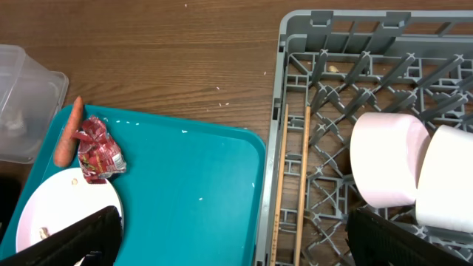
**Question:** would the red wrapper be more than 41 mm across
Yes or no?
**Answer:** Yes.

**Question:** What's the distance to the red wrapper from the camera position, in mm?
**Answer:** Approx. 399 mm.

